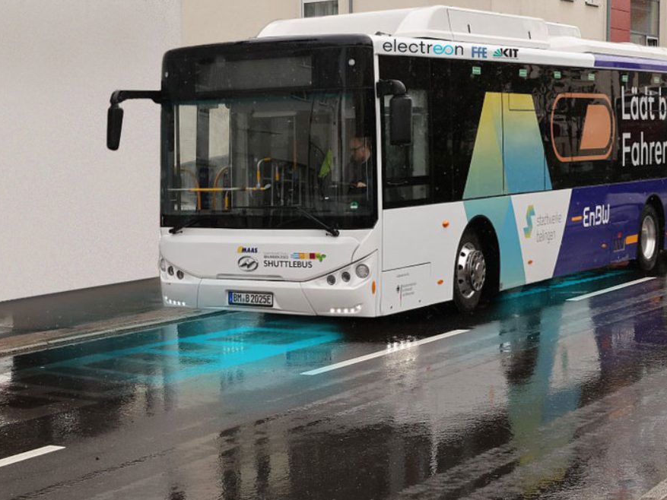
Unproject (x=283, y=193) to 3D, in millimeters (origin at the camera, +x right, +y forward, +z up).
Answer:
(-489, 12770, 550)

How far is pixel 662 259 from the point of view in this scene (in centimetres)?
2145

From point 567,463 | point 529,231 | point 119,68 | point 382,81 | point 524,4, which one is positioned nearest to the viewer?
point 567,463

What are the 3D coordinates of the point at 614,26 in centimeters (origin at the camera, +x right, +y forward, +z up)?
(766, 3665, 611)

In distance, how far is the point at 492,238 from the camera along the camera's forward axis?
15.0 m

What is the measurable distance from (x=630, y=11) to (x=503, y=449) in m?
31.2

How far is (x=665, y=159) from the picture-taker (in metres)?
19.6

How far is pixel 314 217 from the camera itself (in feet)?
41.5

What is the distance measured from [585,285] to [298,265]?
6.28 metres

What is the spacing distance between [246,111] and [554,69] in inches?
198

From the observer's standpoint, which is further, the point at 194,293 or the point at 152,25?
the point at 152,25

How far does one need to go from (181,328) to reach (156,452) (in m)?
6.05

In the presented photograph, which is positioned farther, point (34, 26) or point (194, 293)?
point (34, 26)

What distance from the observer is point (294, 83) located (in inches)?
499

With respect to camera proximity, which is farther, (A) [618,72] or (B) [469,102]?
(A) [618,72]

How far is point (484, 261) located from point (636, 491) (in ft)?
25.6

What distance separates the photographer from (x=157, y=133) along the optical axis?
1926 cm

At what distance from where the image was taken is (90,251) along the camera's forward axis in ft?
59.2

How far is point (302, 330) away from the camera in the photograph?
1385 cm

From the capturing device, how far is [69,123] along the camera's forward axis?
57.6 ft

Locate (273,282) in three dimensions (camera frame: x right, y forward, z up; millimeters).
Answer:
(-589, 12862, -317)

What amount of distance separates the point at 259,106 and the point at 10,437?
5052 mm

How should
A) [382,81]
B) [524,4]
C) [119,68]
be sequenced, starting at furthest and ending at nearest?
[524,4] → [119,68] → [382,81]
